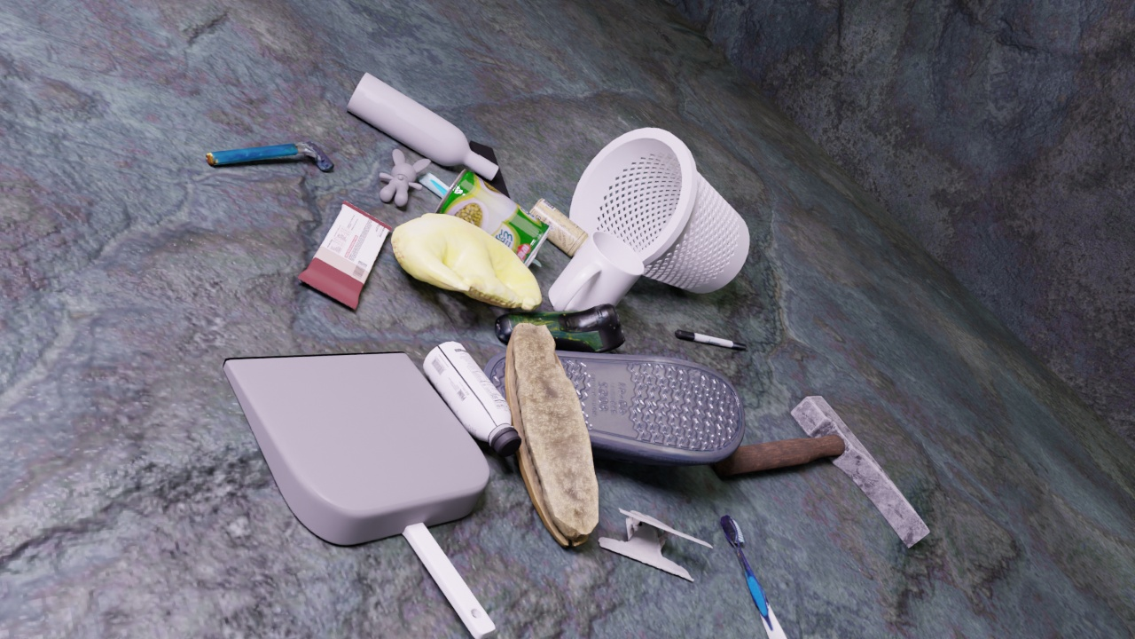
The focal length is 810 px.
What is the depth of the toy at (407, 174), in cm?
92.9
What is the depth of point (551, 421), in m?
0.660
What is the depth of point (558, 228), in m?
1.036
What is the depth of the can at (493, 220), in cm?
92.9
